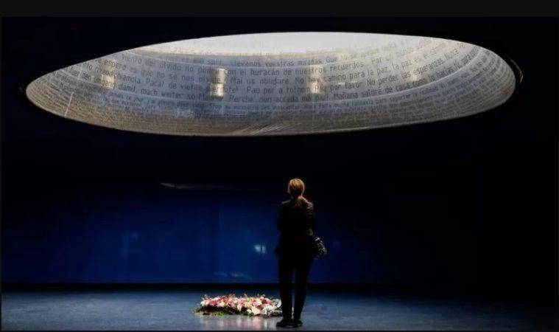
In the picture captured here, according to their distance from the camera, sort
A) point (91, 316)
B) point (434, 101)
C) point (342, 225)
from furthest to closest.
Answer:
1. point (342, 225)
2. point (434, 101)
3. point (91, 316)

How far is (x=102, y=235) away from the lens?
47.7 feet

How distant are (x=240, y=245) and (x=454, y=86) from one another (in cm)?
699

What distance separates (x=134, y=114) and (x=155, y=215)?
4379 millimetres

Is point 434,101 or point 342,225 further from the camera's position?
point 342,225

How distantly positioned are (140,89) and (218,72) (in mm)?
1423

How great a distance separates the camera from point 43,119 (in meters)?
10.2

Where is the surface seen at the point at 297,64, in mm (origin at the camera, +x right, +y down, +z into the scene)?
(332, -1825, 10812)

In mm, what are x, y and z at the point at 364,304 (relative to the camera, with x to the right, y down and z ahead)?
(1465, 2389, 10383)

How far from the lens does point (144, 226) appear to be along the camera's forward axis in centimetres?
1462

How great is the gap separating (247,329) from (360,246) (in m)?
8.11

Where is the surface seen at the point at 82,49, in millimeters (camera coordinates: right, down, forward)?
(-2232, -1325, 6812)

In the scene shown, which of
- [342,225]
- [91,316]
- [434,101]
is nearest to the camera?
[91,316]

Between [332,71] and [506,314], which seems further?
[332,71]

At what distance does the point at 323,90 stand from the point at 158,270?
6486mm

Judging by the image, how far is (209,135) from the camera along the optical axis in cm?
1117

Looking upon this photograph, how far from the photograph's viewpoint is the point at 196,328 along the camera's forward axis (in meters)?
7.05

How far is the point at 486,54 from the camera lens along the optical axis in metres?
8.90

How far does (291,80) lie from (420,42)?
2393 mm

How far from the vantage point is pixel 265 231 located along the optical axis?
14633mm

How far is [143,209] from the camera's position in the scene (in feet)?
48.1

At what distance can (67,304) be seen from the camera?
33.4ft

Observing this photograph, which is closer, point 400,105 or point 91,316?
point 91,316
